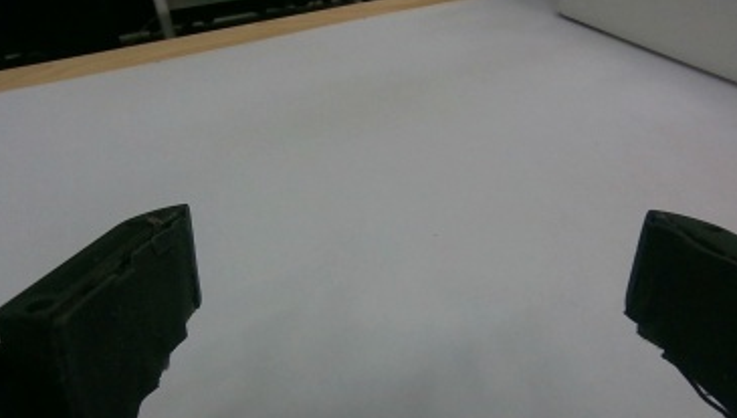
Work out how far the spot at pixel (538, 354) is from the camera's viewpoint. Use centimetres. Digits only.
17.2
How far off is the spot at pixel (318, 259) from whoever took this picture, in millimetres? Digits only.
207
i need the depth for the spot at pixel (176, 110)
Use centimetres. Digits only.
30.6
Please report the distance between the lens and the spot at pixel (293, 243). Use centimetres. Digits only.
21.5
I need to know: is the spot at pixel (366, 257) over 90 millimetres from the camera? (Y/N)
Y
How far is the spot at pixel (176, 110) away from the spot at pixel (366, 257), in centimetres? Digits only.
18.9
